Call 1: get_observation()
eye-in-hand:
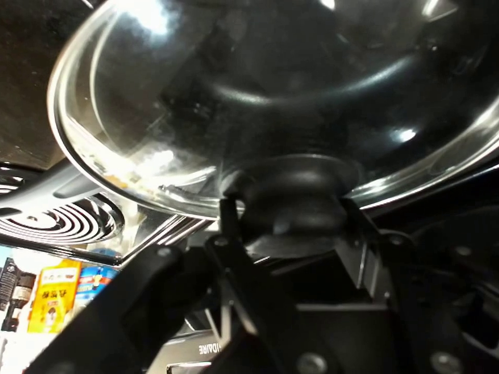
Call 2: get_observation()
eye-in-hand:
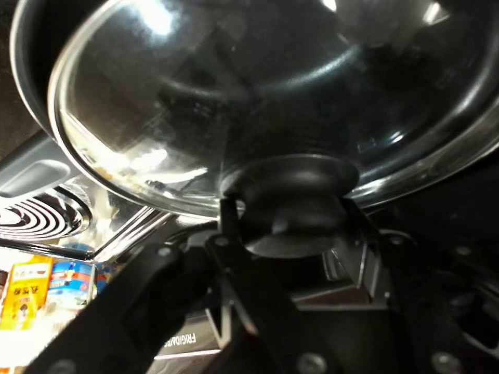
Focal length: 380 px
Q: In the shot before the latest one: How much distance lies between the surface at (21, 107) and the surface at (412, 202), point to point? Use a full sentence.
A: The estimated distance from the surface at (412, 202) to the surface at (21, 107) is 310 mm.
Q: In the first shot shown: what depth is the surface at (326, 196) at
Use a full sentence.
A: The distance between the lens and the surface at (326, 196) is 161 mm.
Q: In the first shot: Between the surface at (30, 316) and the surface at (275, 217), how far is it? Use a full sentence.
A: The surface at (275, 217) and the surface at (30, 316) sit about 793 mm from each other.
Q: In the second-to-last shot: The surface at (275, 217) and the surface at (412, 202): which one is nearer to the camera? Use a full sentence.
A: Between the surface at (275, 217) and the surface at (412, 202), the one that comes first in depth is the surface at (275, 217).
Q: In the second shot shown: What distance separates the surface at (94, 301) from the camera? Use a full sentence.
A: Relative to the camera, the surface at (94, 301) sits at a depth of 93 mm.
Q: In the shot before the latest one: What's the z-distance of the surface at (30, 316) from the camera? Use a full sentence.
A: The camera is separated from the surface at (30, 316) by 748 mm.
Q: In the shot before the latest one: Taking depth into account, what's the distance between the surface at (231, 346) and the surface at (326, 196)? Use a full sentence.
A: Between the surface at (231, 346) and the surface at (326, 196), the distance is 89 mm.
